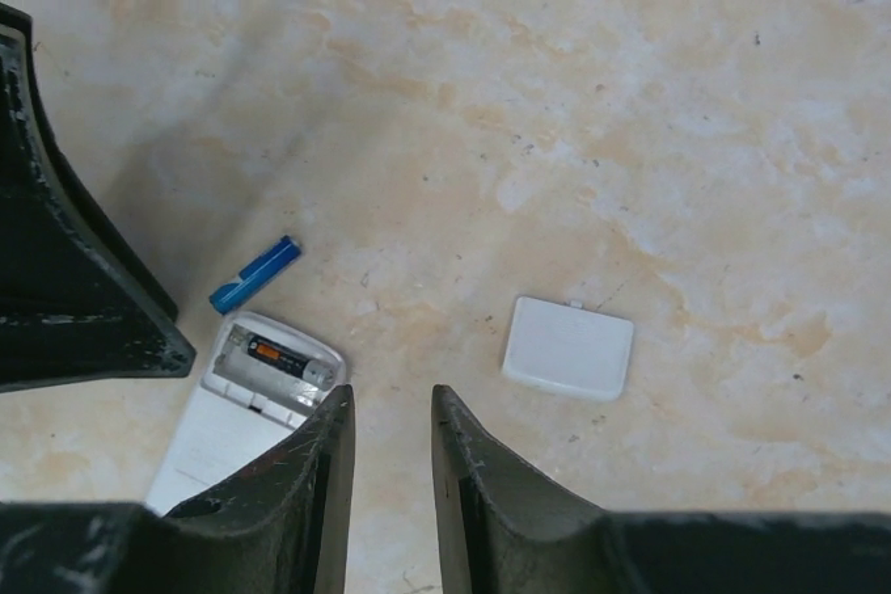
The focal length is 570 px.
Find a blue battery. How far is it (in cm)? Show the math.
Pixel: (267, 265)
Endpoints: (215, 309), (295, 243)
Size in pixels = √((295 − 215)² + (309 − 243)²) = 104 px
Real size ≈ 4.3 cm
Depth = focal length × real size / size in pixels = 570 × 4.3 / 104 = 23.6 cm
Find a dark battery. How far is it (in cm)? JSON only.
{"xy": [279, 357], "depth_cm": 22.3}
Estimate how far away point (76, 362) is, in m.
0.192
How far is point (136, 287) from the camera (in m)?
0.192
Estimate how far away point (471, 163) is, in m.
0.239
